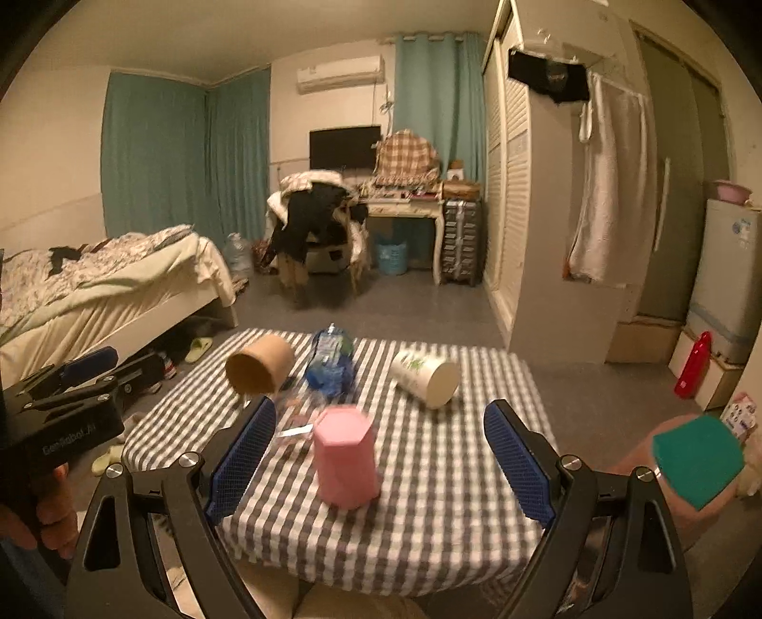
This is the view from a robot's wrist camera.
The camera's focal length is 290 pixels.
Tell me if the white printed cup at pixel (426,378) would slide into a 0.1 m opening without touching the sides. Answer yes or no.
Yes

I need the actual distance from the checkered table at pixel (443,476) to the pink hexagonal cup at pixel (347,456), not the on-screen one.
0.129 m

How long is the white printed cup at pixel (426,378) please?
0.102 m

